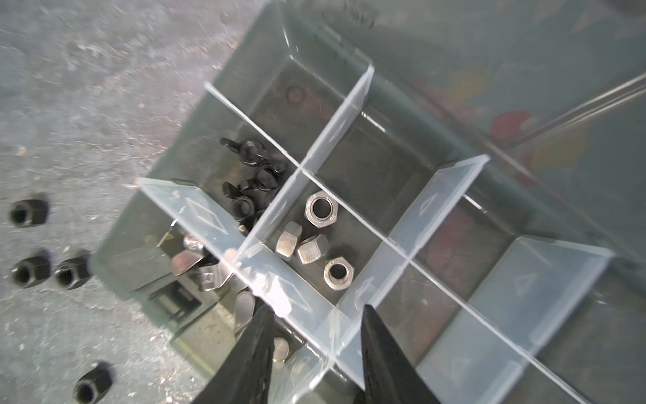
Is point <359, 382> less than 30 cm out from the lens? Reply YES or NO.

YES

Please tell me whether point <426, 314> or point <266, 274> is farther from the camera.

point <426, 314>

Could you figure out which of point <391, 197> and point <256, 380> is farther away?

point <391, 197>

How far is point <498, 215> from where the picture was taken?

16.3 cm

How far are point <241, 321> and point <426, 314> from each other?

13.9 cm

